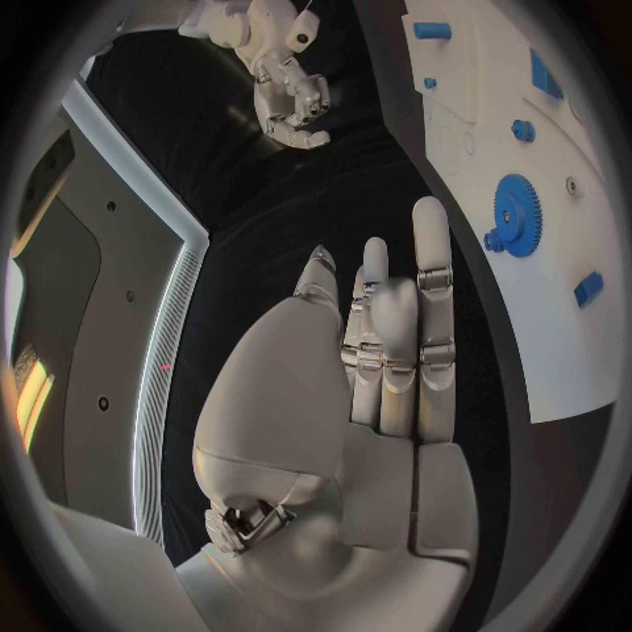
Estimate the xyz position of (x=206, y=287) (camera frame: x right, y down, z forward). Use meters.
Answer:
(-0.832, -0.178, 1.164)

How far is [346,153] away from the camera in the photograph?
1.076 meters

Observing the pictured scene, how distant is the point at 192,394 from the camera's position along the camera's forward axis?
82.1 cm

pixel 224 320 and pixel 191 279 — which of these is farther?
pixel 191 279

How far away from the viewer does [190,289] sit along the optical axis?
1.235 metres

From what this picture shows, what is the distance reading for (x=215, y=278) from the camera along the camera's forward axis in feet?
3.782

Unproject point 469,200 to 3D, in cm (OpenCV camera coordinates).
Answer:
(19.3, -12.0, 16.2)

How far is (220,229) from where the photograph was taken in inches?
57.87

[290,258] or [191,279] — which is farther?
[191,279]

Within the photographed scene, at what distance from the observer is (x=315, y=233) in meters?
0.866

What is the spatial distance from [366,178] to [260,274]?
2.429 ft

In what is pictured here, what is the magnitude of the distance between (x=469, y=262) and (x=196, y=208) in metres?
1.964

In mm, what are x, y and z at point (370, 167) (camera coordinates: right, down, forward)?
(310, -719, 905)

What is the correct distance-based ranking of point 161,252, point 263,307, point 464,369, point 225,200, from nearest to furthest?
point 464,369
point 263,307
point 161,252
point 225,200

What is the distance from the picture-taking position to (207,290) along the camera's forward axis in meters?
1.144

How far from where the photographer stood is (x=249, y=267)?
3.285 feet

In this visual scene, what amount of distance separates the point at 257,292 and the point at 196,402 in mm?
581

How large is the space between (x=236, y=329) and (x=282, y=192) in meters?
0.875

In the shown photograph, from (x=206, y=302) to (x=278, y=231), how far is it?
2.077ft

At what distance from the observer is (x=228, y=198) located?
4.429 feet

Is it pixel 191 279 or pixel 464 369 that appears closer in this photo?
pixel 464 369

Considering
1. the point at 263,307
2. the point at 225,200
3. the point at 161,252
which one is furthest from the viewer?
the point at 225,200

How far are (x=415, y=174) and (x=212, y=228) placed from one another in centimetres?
176.4
